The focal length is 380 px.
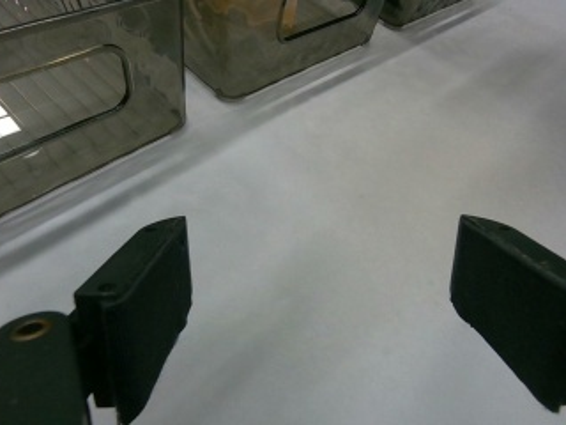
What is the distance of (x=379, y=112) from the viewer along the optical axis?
0.253m

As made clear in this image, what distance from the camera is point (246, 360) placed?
147 mm

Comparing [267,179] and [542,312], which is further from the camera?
[267,179]

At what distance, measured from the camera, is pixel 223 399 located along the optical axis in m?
0.137

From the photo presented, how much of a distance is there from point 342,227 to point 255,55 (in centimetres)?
11.0

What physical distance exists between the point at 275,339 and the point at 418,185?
12.3 cm

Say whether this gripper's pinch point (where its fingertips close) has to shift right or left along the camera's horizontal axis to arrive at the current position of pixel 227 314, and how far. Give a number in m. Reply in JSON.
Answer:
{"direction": "left", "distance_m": 0.035}

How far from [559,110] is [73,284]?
1.149 feet

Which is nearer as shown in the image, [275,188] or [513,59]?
[275,188]

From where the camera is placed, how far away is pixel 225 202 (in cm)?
18.9

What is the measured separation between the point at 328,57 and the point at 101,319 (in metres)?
0.254

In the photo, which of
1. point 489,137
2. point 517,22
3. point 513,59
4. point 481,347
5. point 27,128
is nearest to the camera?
point 481,347

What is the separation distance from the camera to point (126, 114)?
17.6 centimetres

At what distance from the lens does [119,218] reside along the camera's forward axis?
174mm

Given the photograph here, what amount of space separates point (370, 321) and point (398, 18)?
0.879ft

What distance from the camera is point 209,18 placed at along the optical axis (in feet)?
0.657

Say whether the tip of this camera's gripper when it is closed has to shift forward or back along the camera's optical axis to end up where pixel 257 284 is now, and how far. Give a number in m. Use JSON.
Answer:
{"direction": "forward", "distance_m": 0.054}

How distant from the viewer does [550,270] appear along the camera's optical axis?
0.069 m

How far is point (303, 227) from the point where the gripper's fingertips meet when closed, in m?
0.076

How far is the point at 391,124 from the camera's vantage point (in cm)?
24.7

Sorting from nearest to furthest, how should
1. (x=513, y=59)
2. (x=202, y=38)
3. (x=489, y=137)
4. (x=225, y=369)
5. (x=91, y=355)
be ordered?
1. (x=91, y=355)
2. (x=225, y=369)
3. (x=202, y=38)
4. (x=489, y=137)
5. (x=513, y=59)

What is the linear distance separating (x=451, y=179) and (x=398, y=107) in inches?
2.61

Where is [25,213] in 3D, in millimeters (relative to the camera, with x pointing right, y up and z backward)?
(-112, 0, -167)

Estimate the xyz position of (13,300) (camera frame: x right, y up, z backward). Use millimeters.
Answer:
(-102, -33, -146)

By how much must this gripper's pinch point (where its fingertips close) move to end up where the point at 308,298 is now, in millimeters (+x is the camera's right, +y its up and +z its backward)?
(-2, -31, -54)

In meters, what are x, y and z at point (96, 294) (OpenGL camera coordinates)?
(-0.031, -0.014, -0.064)

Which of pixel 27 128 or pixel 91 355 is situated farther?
pixel 27 128
